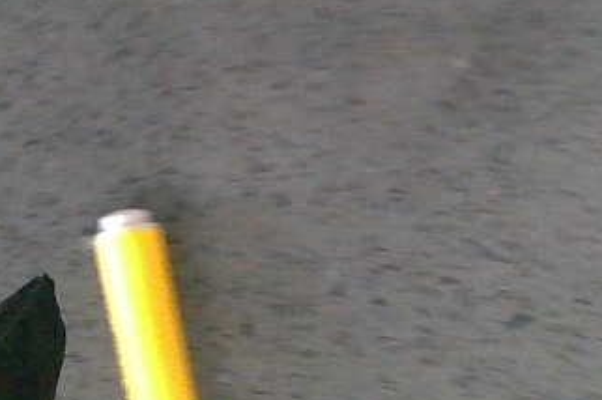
How far is the yellow pen at pixel <131, 243> laterally from where the fingertips are? Left 49 millimeters.
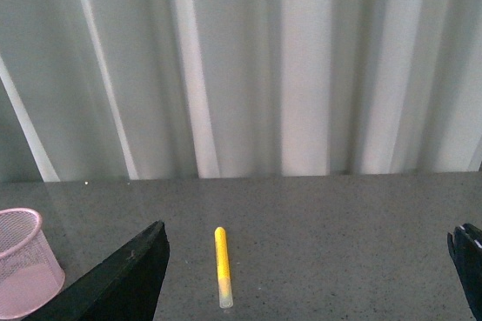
How far is the yellow pen at pixel <224, 270> laterally from where the fingertips are? Left 75 millimeters.
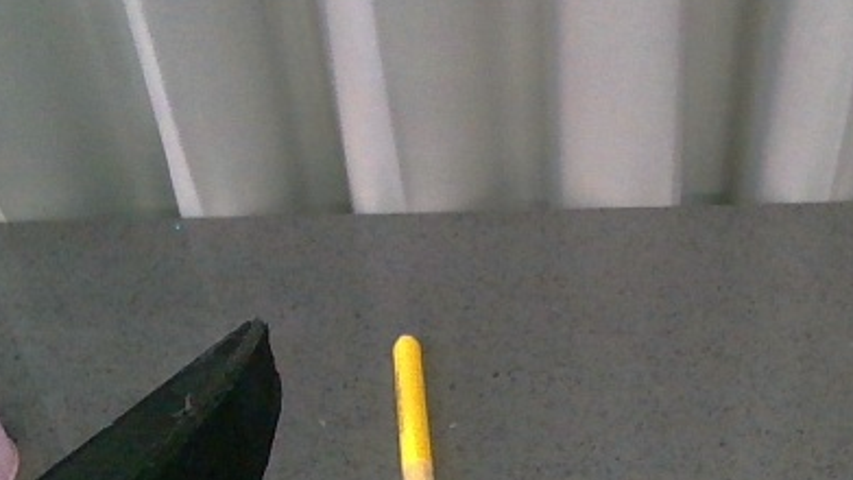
How far is the yellow pen at pixel <417, 457> laterally from where the fingertips are? Left 75 millimeters.
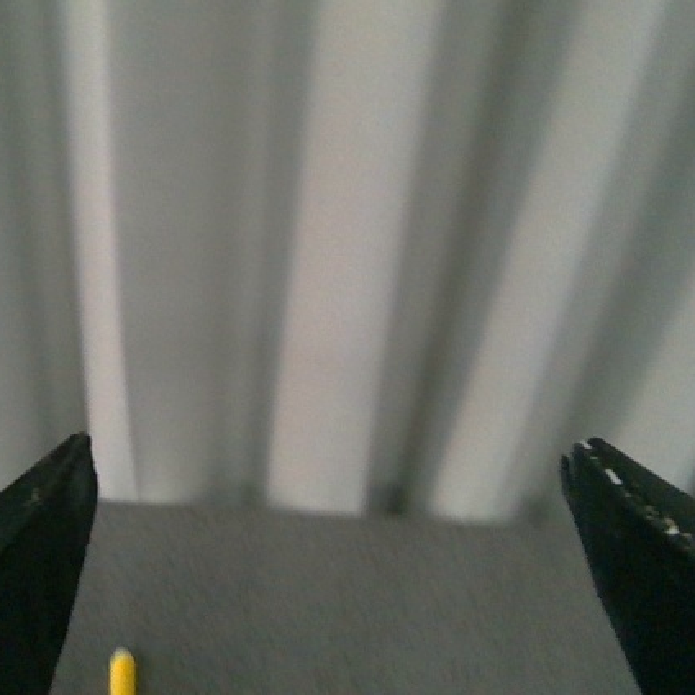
How far is the yellow pen at pixel <123, 663> laterally from where the fingertips are? Left 112 millimeters.
